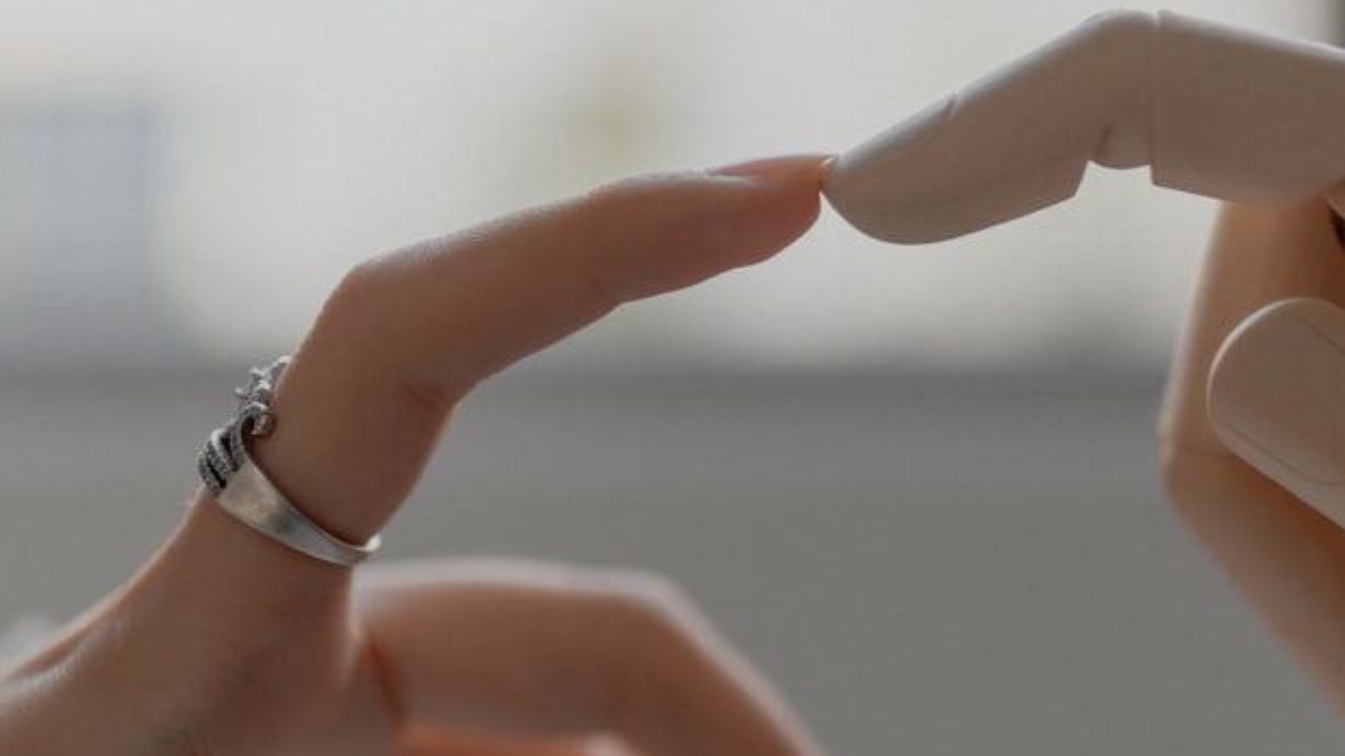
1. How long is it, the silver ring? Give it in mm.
22
